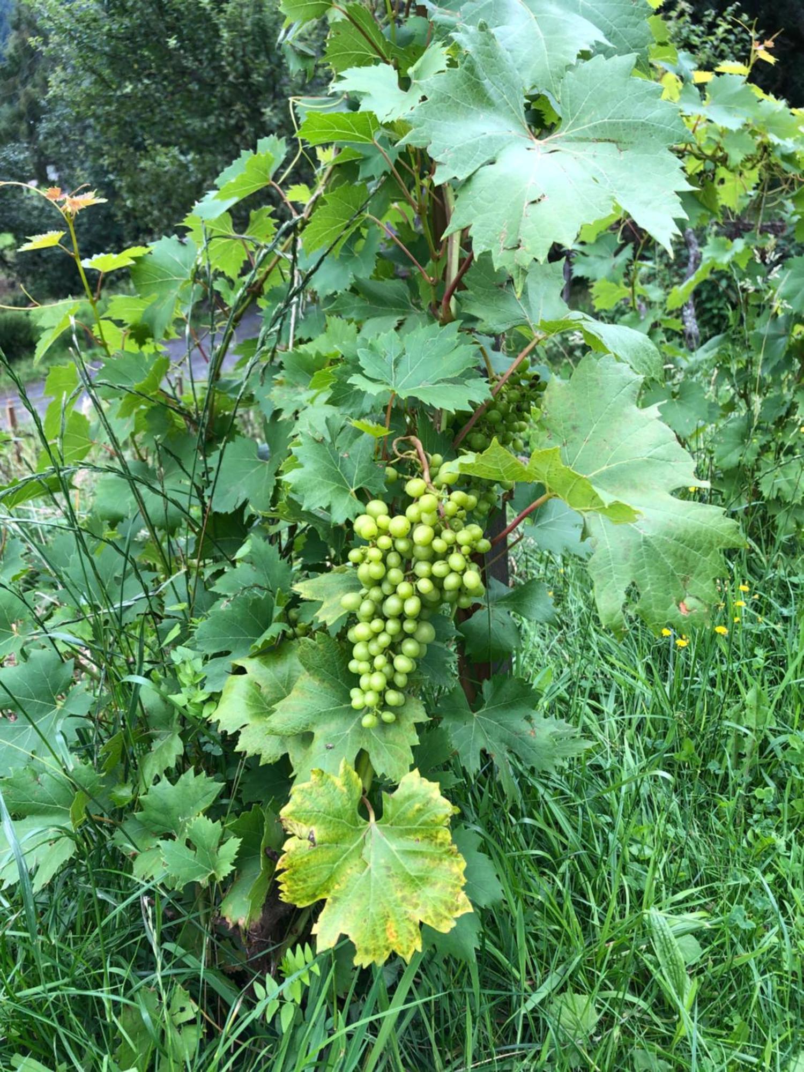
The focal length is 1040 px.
How much distance separates the camera from the large green grape leaf at (x=553, y=163), in inches?
About 25.4 in

The unripe grape bunch at (x=407, y=585) — depth, in inches?
About 25.1 in

So is the point at (x=94, y=871) further from the camera than 60 in, would you say?
No

If I'm looking through this camera, how far away is the point at (x=263, y=657), in inches?
About 29.8 in

Less than 64 in between the lens and the point at (x=378, y=699)?
Yes

please estimate depth for the point at (x=221, y=524)
Answer in inches.
About 36.4 in

